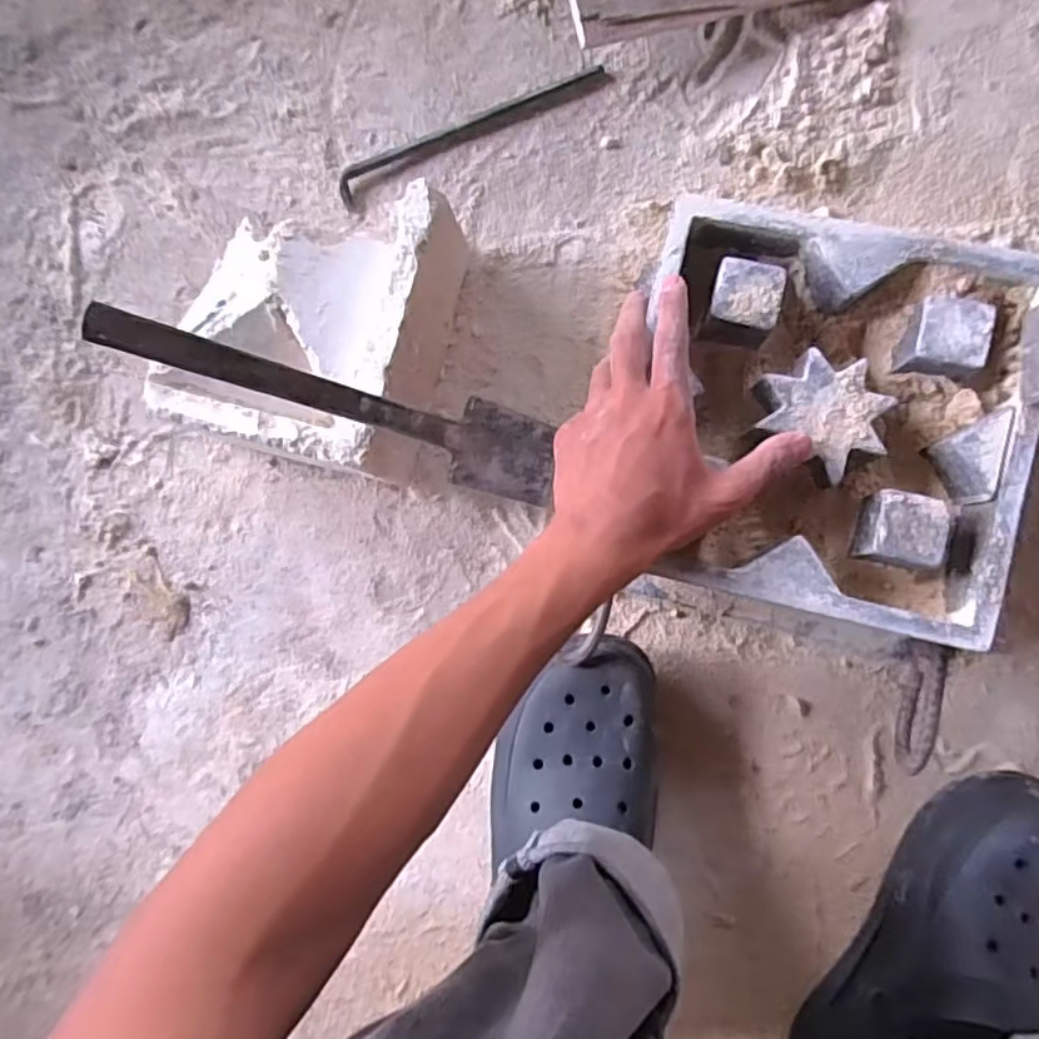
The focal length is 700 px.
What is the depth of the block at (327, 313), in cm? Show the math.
Endpoints: (417, 179), (336, 470)
Physical size ~ 22.5 cm
Size in pixels = sqrt((417 - 336)**2 + (470 - 179)**2) = 302 px
Distance = focal length * physical size / size in pixels = 700 * 22.5 / 302 = 52.2 cm
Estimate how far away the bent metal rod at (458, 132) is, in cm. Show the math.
Endpoints: (339, 197), (603, 66)
Physical size ~ 23.5 cm
Size in pixels = sqrt((603 - 339)**2 + (197 - 66)**2) = 295 px
Distance = focal length * physical size / size in pixels = 700 * 23.5 / 295 = 55.8 cm
